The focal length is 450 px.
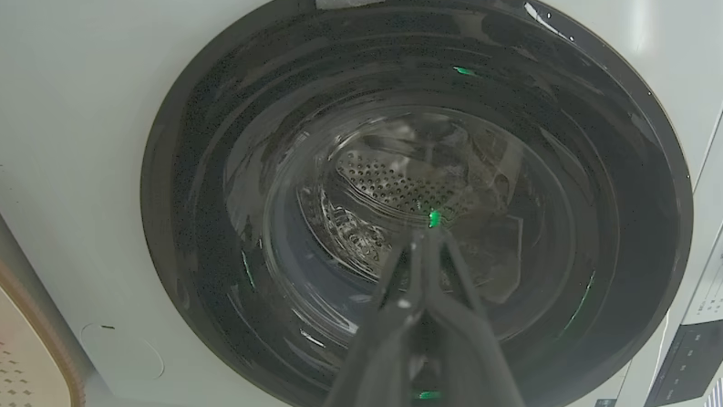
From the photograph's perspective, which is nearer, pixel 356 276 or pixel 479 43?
pixel 479 43

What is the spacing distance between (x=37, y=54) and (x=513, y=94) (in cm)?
41.6

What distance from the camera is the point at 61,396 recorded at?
1.565ft

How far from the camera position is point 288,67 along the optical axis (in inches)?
14.01

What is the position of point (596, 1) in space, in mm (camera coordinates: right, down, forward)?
(160, -140, 287)

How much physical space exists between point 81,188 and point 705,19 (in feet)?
1.891

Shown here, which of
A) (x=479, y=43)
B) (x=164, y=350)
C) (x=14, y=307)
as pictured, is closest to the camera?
(x=479, y=43)

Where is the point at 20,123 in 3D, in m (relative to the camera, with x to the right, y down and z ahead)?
(-0.328, -0.077, 0.481)

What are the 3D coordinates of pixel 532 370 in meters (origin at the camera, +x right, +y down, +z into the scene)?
(0.184, 0.180, 0.457)

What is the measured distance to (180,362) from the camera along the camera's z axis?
1.975 feet

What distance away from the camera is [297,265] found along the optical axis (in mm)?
510

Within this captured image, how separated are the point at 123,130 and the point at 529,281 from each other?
0.421m

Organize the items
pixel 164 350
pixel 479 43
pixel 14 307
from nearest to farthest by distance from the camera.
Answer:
pixel 479 43
pixel 14 307
pixel 164 350

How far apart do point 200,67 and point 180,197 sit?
11.7cm

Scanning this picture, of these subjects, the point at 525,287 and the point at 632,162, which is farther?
the point at 525,287

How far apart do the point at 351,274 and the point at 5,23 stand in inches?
15.57

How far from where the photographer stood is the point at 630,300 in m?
0.386

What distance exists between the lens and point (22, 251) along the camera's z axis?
57.2 cm

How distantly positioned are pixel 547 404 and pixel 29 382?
521 mm

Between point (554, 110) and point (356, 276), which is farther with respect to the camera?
point (356, 276)

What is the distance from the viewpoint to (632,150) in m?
0.317

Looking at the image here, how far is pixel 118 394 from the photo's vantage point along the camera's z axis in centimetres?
66.4

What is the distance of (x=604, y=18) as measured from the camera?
29.1cm
